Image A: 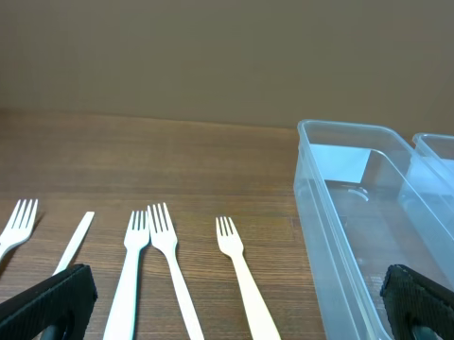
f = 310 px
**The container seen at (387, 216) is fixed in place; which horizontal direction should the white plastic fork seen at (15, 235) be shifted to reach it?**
right

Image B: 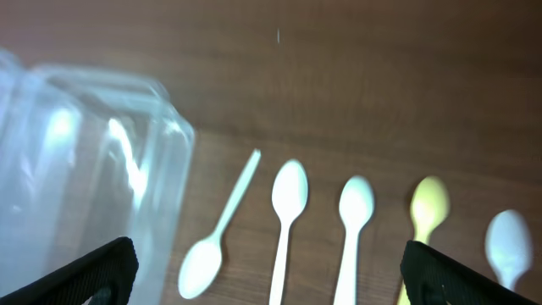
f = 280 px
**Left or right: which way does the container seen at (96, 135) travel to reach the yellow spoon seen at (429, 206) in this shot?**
right

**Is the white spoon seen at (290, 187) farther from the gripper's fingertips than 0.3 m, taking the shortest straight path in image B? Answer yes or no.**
no

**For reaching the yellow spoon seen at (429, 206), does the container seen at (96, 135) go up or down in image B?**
down

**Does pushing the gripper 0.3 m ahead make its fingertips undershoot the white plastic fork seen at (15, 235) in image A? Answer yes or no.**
no

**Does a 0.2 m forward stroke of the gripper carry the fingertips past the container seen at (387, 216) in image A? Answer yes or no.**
no

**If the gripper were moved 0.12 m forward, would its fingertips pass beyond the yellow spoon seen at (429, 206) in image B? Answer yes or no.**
no

